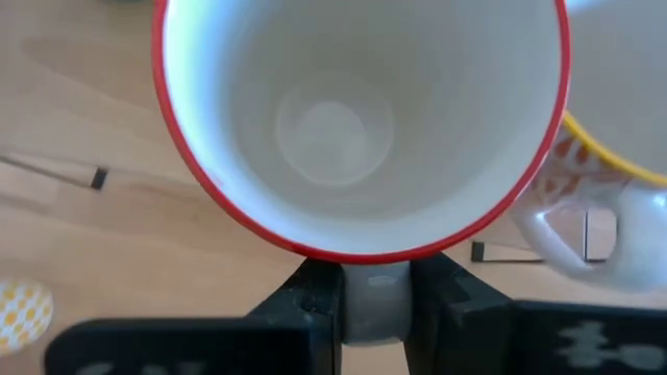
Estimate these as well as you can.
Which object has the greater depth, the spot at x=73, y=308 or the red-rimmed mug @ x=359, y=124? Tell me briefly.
I'd go with the spot at x=73, y=308.
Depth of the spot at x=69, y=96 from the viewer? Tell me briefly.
Around 216 mm.
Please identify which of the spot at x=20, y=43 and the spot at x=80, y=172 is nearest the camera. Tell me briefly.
The spot at x=20, y=43 is in front.
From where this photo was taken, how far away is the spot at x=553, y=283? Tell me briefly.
I'd say 323 mm.
